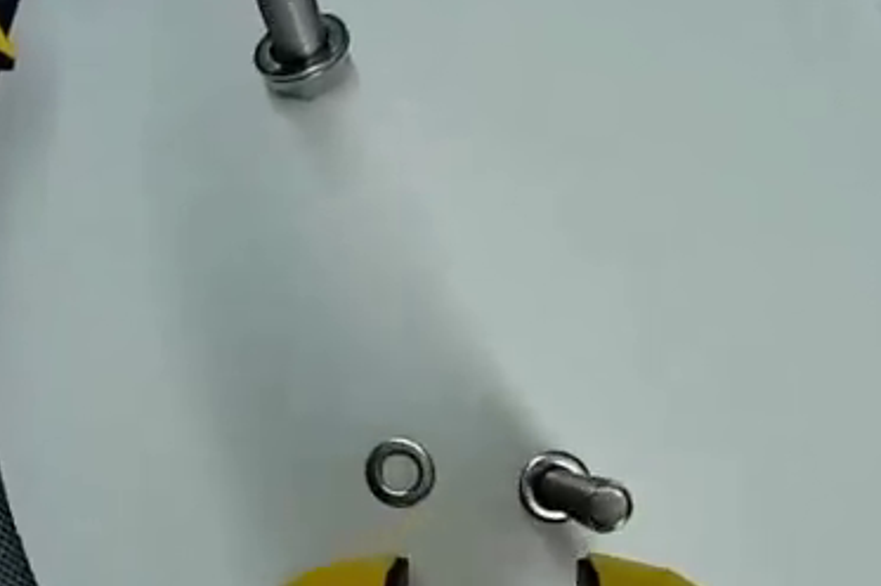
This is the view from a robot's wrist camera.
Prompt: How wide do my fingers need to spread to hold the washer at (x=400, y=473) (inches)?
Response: About 0.8 inches.

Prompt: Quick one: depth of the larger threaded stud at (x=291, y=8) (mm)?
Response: 130 millimetres.

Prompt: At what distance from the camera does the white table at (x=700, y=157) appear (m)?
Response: Close to 0.165 metres.

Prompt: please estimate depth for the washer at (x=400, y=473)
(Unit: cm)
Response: About 13.9 centimetres.

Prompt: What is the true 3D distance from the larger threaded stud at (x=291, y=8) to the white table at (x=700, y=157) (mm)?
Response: Close to 155 millimetres.

